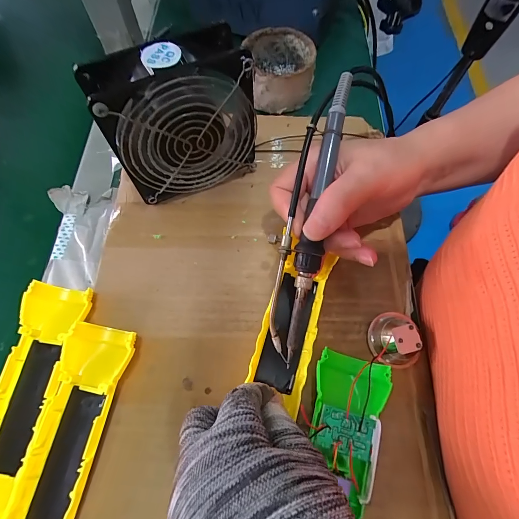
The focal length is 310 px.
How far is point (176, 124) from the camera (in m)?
0.25
